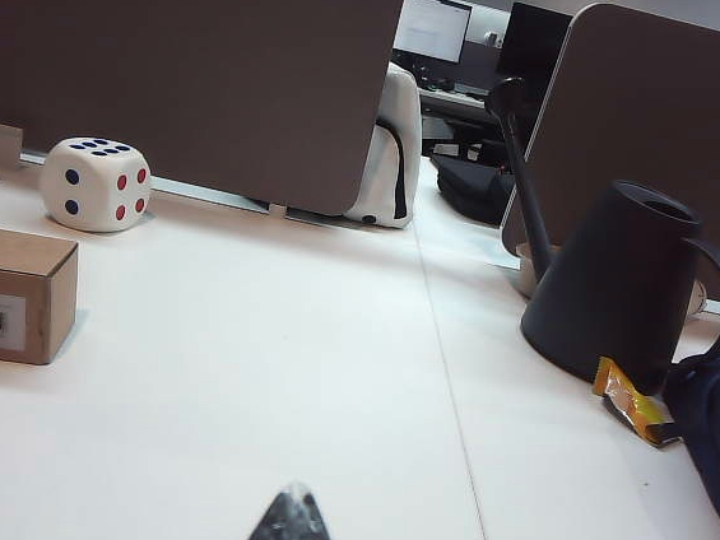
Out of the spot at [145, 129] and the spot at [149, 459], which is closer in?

The spot at [149, 459].

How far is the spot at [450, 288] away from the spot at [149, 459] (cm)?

43.3 cm.

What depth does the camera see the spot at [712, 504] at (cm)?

41.8 cm.

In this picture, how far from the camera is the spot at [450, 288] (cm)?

69.2 cm.

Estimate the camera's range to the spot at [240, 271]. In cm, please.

59.9 cm.

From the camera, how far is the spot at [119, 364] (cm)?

40.9 cm.

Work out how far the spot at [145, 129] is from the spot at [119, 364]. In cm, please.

41.3 cm.

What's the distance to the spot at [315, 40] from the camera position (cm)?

68.1 cm.

